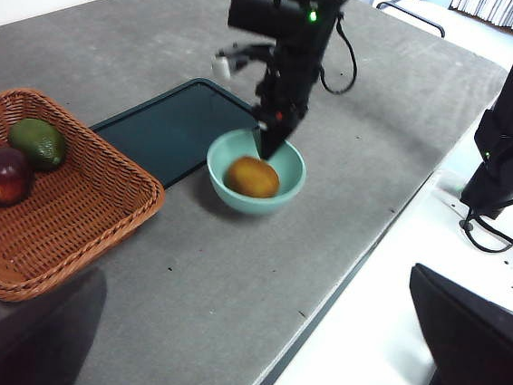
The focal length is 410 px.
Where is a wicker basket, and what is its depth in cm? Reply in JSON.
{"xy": [24, 247], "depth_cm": 45.9}
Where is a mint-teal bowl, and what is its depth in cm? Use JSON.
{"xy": [237, 143], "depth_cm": 56.3}
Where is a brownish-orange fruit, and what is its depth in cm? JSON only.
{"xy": [249, 177], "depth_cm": 52.3}
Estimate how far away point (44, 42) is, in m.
0.769
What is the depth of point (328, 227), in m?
0.552
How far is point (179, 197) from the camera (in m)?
0.552
